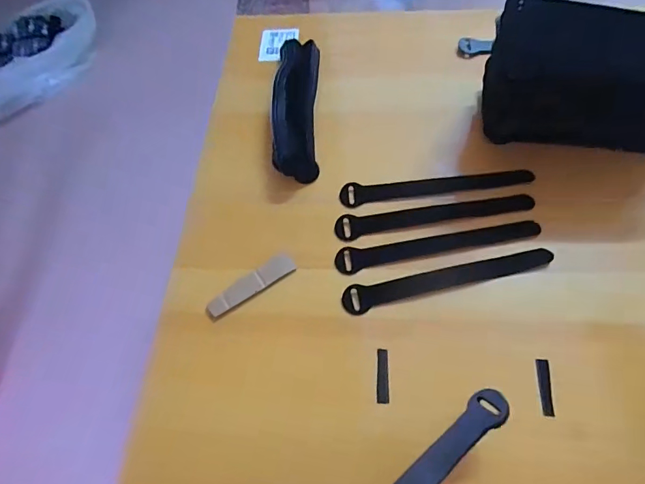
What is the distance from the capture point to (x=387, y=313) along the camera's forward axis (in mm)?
534

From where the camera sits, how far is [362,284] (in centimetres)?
38.8

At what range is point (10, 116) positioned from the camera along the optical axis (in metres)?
1.303

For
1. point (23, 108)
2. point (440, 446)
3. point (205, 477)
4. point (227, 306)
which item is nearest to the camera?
point (440, 446)

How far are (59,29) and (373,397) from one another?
140.7 centimetres

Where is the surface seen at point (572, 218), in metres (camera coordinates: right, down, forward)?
(0.319, -0.029, 0.510)

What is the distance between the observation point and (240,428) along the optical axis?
0.462 meters

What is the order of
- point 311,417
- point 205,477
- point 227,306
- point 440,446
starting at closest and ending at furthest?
point 440,446, point 227,306, point 205,477, point 311,417

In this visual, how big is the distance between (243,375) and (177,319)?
108 mm

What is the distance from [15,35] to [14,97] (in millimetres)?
179

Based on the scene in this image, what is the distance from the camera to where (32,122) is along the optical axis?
4.384 ft

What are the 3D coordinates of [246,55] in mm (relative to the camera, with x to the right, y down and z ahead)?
(-95, -236, 540)

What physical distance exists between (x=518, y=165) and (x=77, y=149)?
4.476ft

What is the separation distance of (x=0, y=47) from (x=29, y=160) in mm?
317

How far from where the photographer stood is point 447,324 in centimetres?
52.4

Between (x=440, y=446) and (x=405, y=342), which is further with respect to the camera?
(x=405, y=342)

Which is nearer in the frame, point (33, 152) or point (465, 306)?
point (465, 306)

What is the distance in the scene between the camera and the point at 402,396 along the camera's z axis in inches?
20.80

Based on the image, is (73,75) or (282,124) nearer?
(282,124)

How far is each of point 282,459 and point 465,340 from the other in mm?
261

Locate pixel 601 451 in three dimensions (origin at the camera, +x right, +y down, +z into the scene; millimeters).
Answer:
(299, 224, 425)

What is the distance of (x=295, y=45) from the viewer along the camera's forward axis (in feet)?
1.642

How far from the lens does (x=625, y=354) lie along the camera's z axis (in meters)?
0.429
